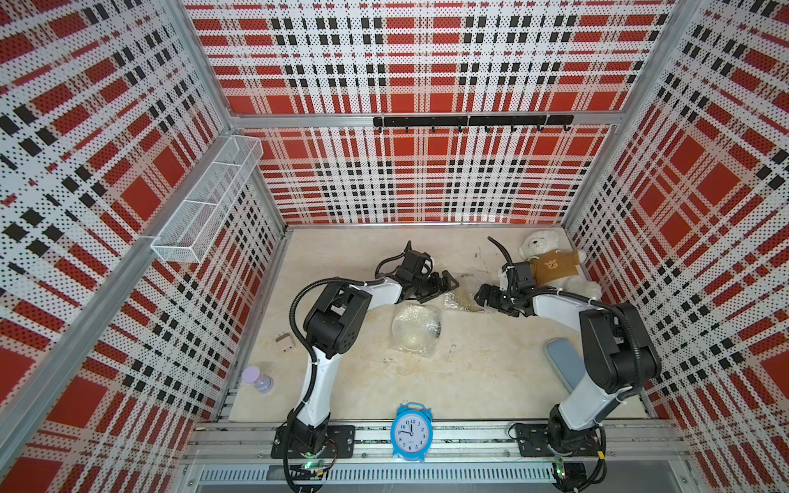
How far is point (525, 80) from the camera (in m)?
0.845
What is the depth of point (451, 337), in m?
0.931
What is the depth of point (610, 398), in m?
0.526
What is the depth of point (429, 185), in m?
1.147
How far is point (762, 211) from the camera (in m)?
0.573
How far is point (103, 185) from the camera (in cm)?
55.7
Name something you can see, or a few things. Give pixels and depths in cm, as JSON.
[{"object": "yellow patterned plate", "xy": [465, 299], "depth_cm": 98.7}, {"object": "blue alarm clock", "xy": [411, 428], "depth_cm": 74.6}, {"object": "white wire mesh basket", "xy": [184, 238], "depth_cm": 69.3}, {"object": "black hook rail", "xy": [540, 120], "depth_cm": 90.3}, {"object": "white teddy bear brown shirt", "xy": [552, 266], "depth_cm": 99.6}]
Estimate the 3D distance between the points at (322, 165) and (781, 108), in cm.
111.9
